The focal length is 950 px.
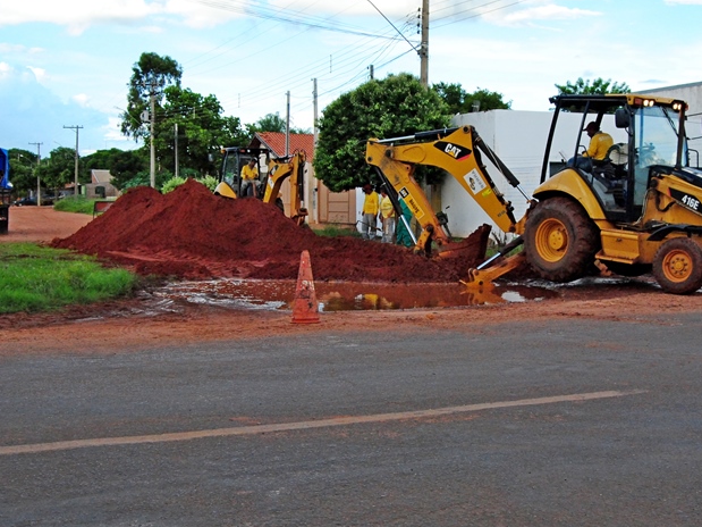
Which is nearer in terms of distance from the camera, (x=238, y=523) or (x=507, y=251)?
(x=238, y=523)

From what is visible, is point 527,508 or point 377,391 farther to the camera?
point 377,391

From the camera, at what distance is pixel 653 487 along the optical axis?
202 inches

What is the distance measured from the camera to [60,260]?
70.0 ft

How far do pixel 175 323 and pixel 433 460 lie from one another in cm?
727

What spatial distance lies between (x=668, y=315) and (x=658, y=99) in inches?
188

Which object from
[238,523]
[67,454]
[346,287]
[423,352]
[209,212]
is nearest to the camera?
[238,523]

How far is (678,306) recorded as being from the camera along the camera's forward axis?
13086mm

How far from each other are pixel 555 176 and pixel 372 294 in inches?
151

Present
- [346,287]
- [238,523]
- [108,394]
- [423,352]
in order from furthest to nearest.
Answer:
[346,287], [423,352], [108,394], [238,523]

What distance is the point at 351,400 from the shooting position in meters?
7.13

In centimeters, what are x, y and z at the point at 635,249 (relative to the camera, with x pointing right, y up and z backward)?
(461, 23, -1530)

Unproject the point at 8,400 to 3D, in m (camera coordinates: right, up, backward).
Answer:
(-2.57, -1.03, -7.20)

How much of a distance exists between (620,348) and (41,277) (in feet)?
32.3

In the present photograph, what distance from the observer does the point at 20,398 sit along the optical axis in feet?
23.9

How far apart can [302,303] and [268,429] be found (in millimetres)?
5628

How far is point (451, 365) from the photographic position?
859 centimetres

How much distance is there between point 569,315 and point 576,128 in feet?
60.9

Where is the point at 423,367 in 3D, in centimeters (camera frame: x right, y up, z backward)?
(65, -93, -847)

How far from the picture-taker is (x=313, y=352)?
30.5 feet

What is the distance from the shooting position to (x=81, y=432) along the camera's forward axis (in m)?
6.25

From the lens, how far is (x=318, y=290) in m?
17.1

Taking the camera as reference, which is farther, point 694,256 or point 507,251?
point 507,251
